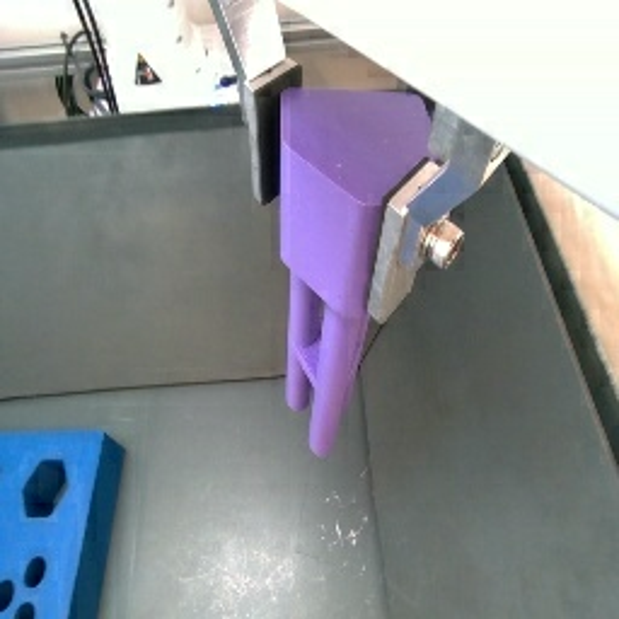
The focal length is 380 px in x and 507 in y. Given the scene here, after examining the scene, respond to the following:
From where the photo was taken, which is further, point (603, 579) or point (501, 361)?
point (501, 361)

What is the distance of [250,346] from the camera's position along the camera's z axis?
432 mm

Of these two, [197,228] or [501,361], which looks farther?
[197,228]

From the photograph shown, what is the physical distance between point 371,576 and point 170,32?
21.00 inches

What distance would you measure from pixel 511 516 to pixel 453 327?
5.17 inches

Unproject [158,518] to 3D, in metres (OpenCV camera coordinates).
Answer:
(-0.149, 0.161, 0.391)

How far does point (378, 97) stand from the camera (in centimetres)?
15.5

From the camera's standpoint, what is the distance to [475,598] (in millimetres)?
295

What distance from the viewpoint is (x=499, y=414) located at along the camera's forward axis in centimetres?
31.4

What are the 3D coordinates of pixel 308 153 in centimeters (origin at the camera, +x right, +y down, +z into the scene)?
(0.2, -4.2, 13.2)

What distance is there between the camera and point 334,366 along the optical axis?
0.186 meters

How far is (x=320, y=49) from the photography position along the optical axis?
2.382 feet

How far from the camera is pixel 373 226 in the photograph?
0.425ft

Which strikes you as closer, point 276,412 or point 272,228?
point 272,228

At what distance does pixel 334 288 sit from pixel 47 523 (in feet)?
1.152

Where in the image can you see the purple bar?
(330, 255)

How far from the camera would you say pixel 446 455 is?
0.338m

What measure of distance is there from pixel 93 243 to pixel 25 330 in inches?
4.53
